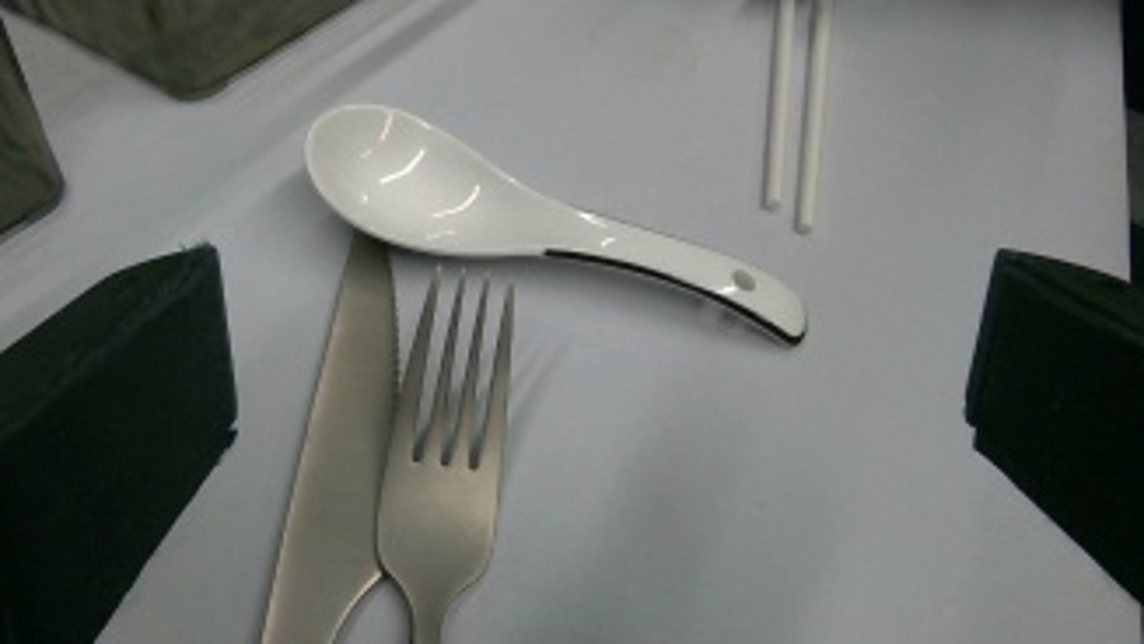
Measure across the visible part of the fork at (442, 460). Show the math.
Actual size ~ 2.3 cm
Edge pixels: (391, 453), (498, 468)
Apparent size = sqrt((498 - 391)**2 + (468 - 453)**2) = 108 px
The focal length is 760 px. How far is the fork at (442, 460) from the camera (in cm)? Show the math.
Depth = focal length * actual size / apparent size = 760 * 2.3 / 108 = 16.2 cm
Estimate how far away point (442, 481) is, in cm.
15.8
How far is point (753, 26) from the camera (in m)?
0.303
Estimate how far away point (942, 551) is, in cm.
16.0
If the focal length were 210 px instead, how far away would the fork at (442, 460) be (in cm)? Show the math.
Depth = focal length * actual size / apparent size = 210 * 2.3 / 108 = 4.5 cm
